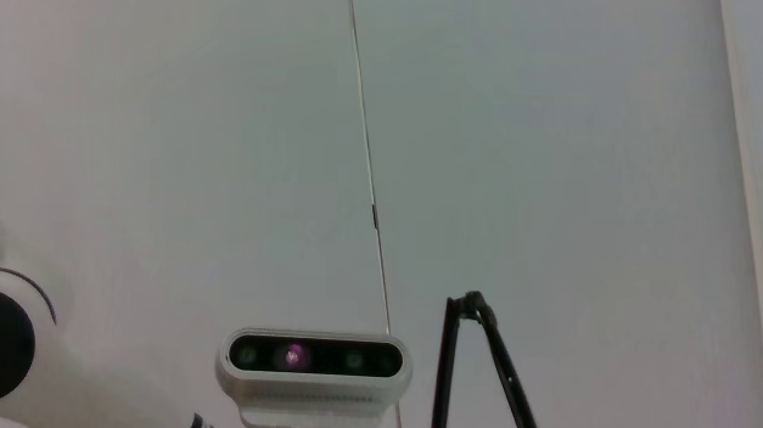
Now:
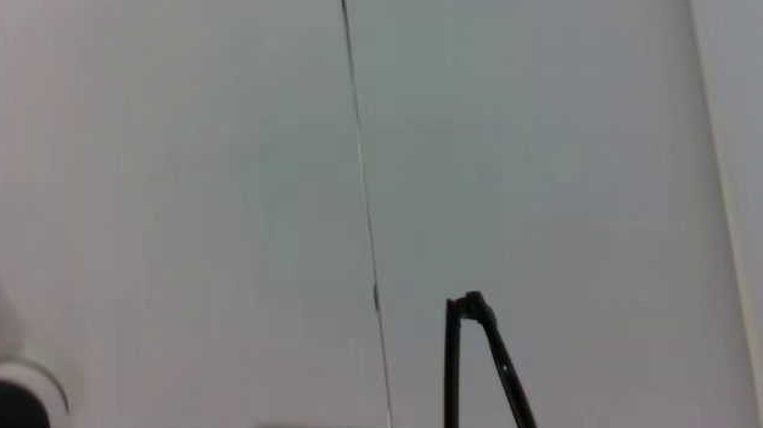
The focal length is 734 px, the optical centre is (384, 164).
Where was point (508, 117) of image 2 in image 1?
[510, 40]
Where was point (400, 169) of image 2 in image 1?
[397, 95]
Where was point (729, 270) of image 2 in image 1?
[733, 199]
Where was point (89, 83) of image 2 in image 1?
[70, 1]
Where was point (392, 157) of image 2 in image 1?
[388, 82]
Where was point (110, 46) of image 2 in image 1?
out of view
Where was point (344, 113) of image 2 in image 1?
[339, 35]
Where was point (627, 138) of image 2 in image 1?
[634, 62]
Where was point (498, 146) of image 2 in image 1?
[499, 71]
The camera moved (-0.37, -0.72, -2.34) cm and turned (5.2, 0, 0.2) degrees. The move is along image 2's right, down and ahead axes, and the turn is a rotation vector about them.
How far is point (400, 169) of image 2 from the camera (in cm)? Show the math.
Same point in image 1: (397, 95)
Lens distortion: small
Without the rotation = (397, 95) rotated by (-5.2, 0, -0.2) degrees = (397, 162)
Shift in y = 162 - 169 = -7 px, too small to triangulate
Estimated depth ≈ 70.8 cm
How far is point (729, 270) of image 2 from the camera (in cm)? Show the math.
Same point in image 1: (733, 199)
Lens distortion: small
Without the rotation = (733, 199) rotated by (-5.2, 0, -0.2) degrees = (736, 265)
Shift in x = 736 - 729 = 7 px, too small to triangulate
Estimated depth ≈ 71.0 cm
